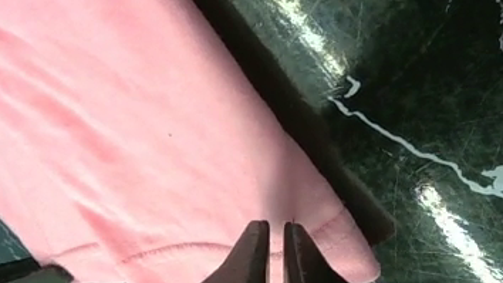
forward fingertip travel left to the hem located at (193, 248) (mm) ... 25
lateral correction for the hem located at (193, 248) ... left
